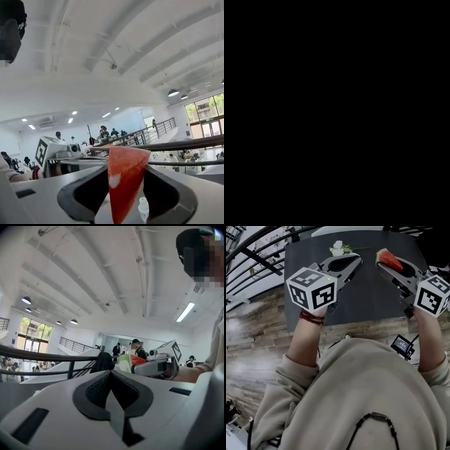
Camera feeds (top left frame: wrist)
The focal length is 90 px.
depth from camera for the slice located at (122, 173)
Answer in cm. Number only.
7

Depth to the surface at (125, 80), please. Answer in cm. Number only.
361

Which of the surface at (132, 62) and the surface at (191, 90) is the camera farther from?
surface at (191, 90)

